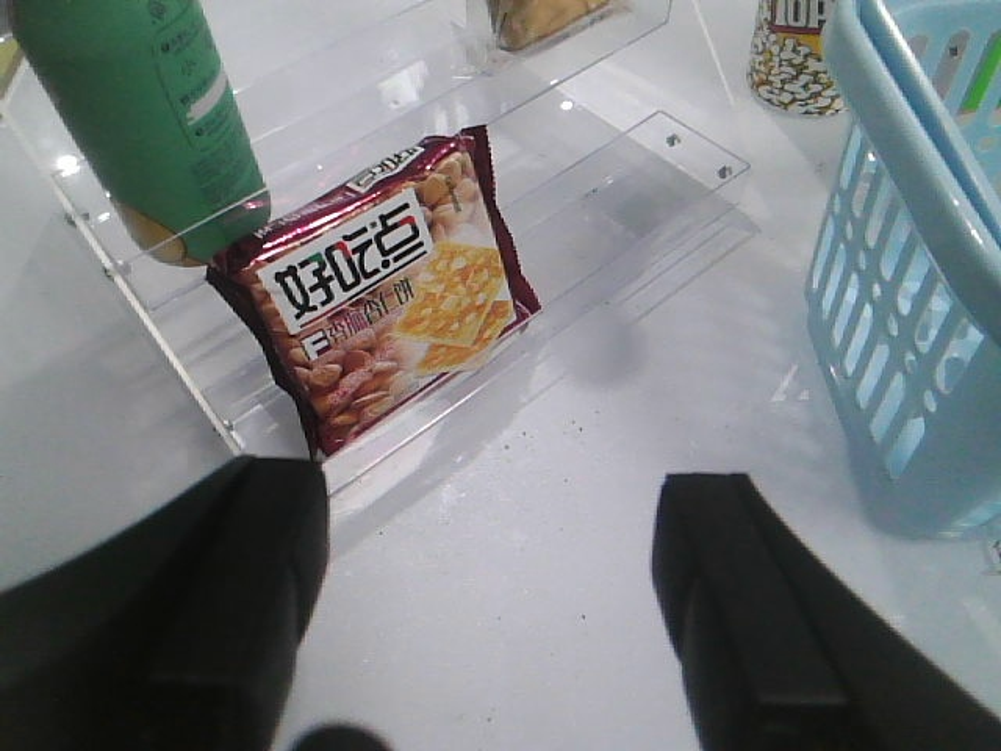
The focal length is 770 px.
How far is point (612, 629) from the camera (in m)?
0.347
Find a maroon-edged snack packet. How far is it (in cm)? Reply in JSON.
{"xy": [380, 290], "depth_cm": 35.7}
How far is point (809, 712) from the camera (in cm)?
7.1
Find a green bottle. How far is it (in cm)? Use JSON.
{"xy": [130, 71], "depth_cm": 27.8}
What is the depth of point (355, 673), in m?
0.341
